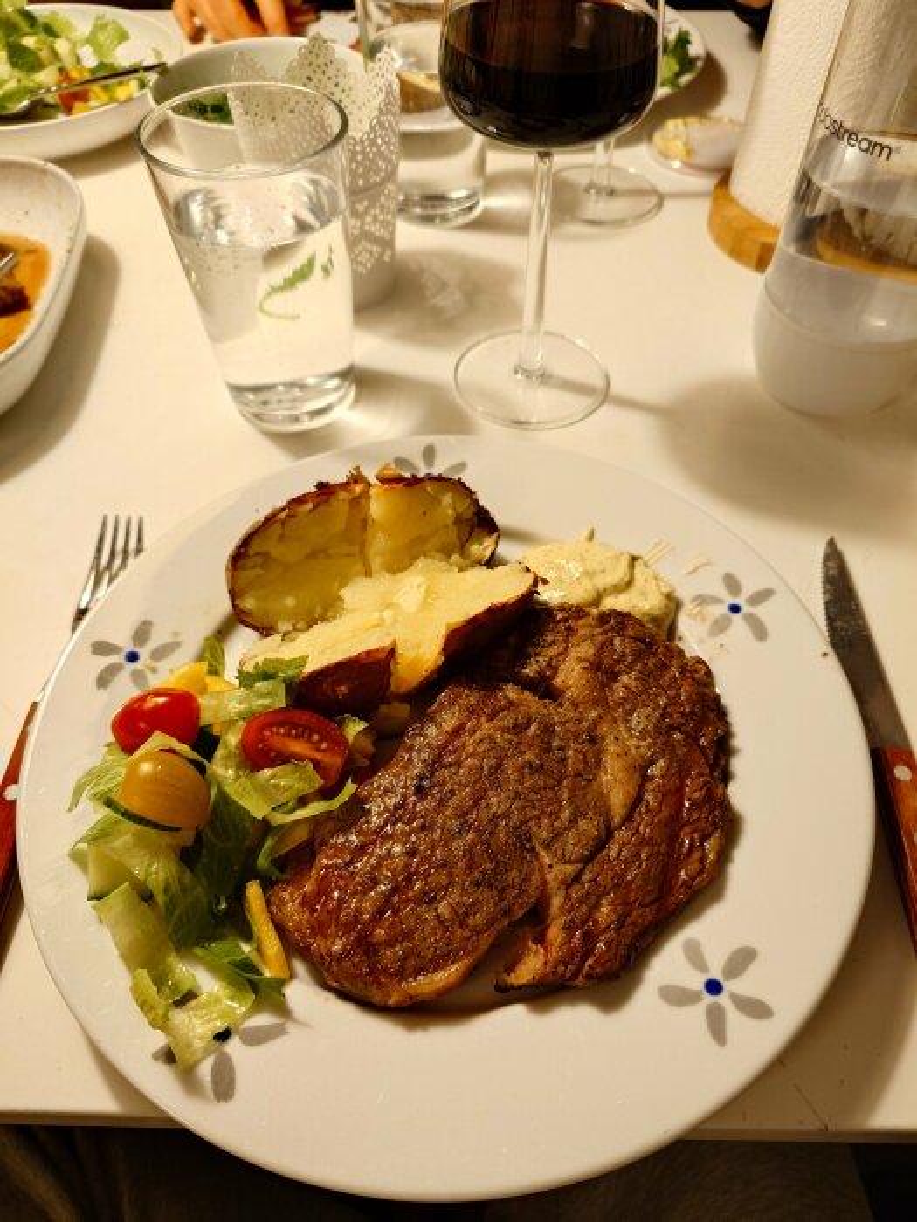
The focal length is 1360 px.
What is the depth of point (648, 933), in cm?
41.3
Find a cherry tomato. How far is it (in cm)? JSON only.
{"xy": [296, 742], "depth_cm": 44.2}
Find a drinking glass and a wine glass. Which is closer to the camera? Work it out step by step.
Drinking glass: pixel (262, 241), depth ≈ 55.2 cm
Wine glass: pixel (610, 191), depth ≈ 73.5 cm
Depths: 55.2 < 73.5
Answer: drinking glass
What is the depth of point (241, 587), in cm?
48.7
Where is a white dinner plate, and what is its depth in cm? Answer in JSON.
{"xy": [472, 1044], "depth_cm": 40.0}
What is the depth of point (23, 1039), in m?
0.419
